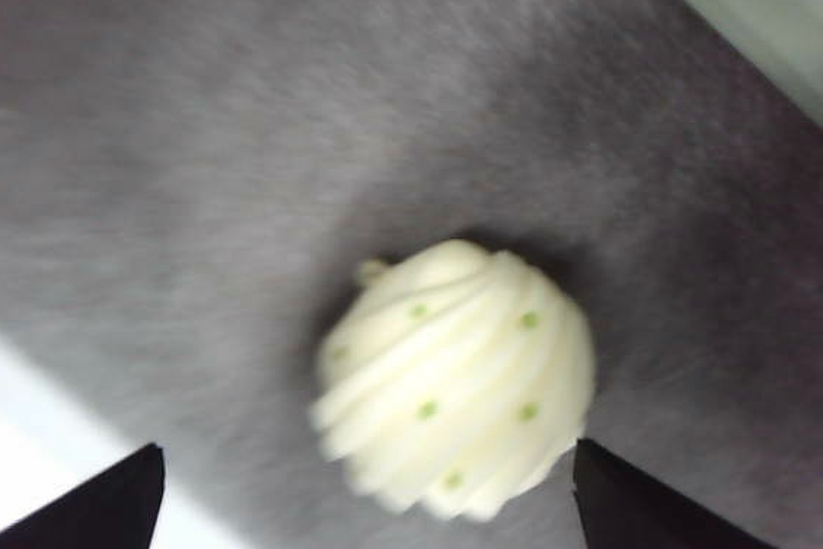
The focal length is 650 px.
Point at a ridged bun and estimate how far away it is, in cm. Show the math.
Location: (458, 379)
Endpoints: (321, 349), (584, 415)
Span in pixels = √((584 - 321)² + (415 - 349)²) = 271 px
Real span ≈ 5.5 cm
Distance = focal length · real span / span in pixels = 650 · 5.5 / 271 = 13.2 cm
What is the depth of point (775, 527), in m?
0.150
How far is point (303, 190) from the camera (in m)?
0.145
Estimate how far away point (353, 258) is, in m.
0.147
